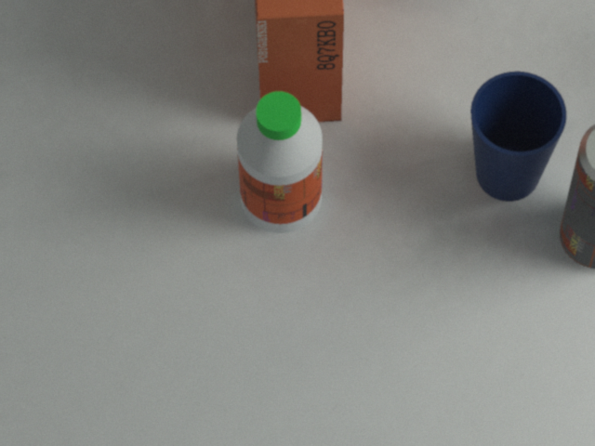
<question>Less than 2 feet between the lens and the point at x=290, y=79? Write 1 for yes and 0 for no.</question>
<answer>0</answer>
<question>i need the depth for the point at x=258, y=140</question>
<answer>4.8 feet</answer>
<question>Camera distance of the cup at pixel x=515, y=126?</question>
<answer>5.1 feet</answer>
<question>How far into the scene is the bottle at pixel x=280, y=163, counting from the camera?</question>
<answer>4.8 feet</answer>
